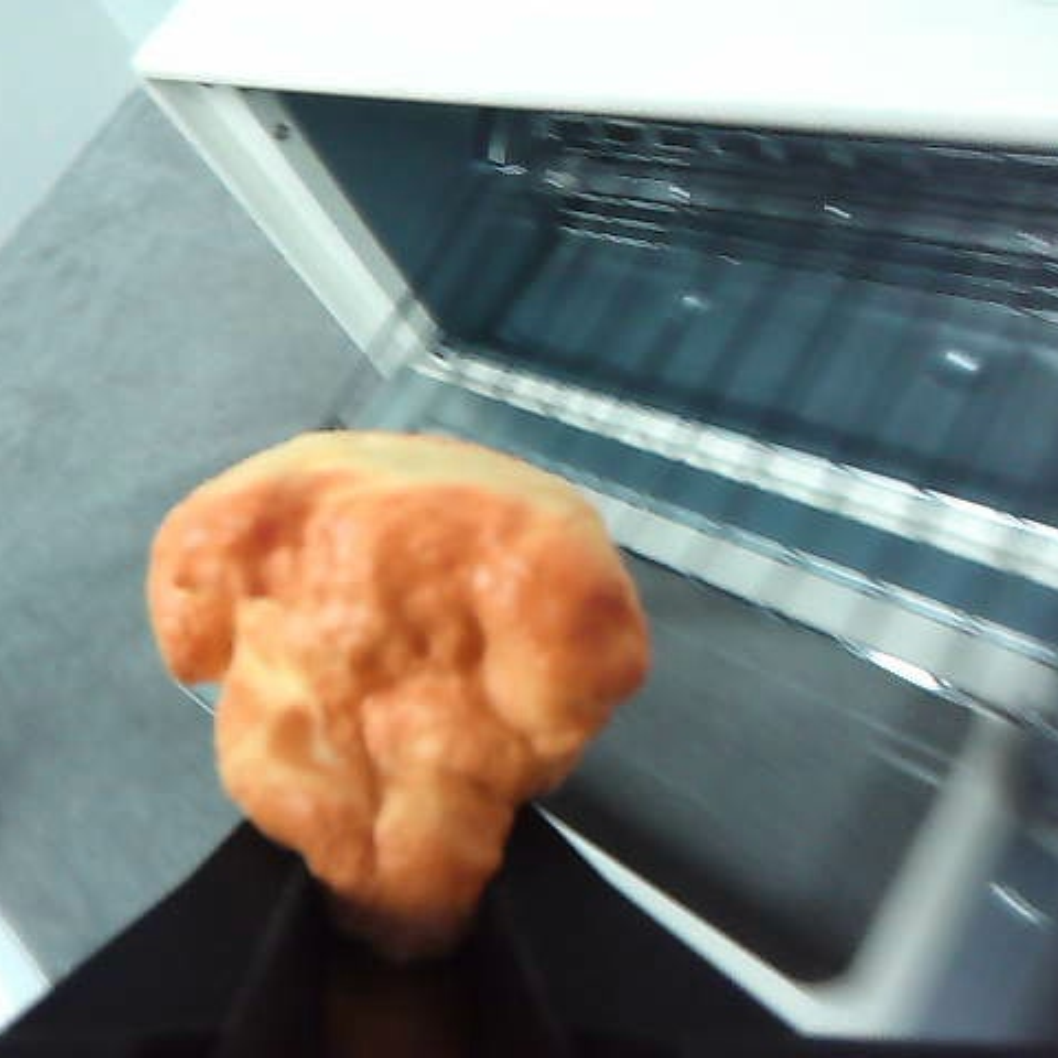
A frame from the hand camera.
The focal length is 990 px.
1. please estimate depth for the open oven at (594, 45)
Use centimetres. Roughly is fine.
21 centimetres
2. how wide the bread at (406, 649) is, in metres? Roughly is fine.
0.04 metres
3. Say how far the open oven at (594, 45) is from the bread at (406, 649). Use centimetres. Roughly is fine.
17 centimetres
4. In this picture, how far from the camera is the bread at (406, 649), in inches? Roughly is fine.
3 inches
